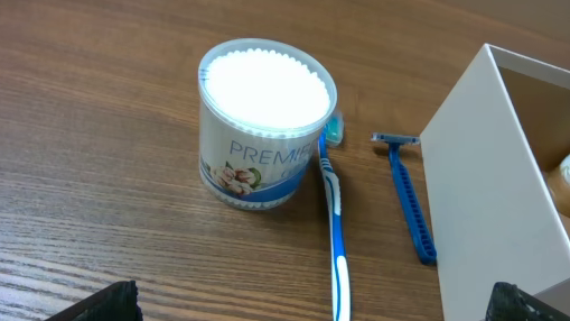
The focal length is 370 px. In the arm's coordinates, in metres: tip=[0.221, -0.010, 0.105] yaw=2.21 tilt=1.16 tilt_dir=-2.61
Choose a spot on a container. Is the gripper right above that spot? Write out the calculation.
Container: at (253, 154)
Spot straight below the gripper: below the picture
Error right in the picture ≈ -0.018 m
Error up in the picture ≈ 0.101 m
Picture right, in the arm's axes = (cos(yaw), sin(yaw)) = (cos(2.21), sin(2.21)) = (-0.597, 0.803)
Picture up, in the arm's axes = (-sin(yaw), cos(yaw)) = (-0.803, -0.597)
Move = error right × picture right + error up × picture up = -0.018 × (-0.597, 0.803) + 0.101 × (-0.803, -0.597) = (-0.070, -0.075) m
New position = tip + move = (0.221, -0.010) + (-0.070, -0.075) = (0.151, -0.085) m
Distance to move = √((-0.070)² + (-0.075)²) = 0.103 m
Lined up (within 0.02 m)? 0.103 ≥ 0.02, so no
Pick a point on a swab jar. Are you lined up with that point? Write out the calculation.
Swab jar: at (265, 85)
Spot straight below the gripper: below the picture
Error right in the picture ≈ -0.018 m
Error up in the picture ≈ 0.137 m
Picture right, in the arm's axes = (cos(yaw), sin(yaw)) = (cos(2.21), sin(2.21)) = (-0.597, 0.803)
Picture up, in the arm's axes = (-sin(yaw), cos(yaw)) = (-0.803, -0.597)
Move = error right × picture right + error up × picture up = -0.018 × (-0.597, 0.803) + 0.137 × (-0.803, -0.597) = (-0.099, -0.096) m
New position = tip + move = (0.221, -0.010) + (-0.099, -0.096) = (0.122, -0.106) m
Distance to move = √((-0.099)² + (-0.096)²) = 0.138 m
Lined up (within 0.02 m)? 0.138 ≥ 0.02, so no
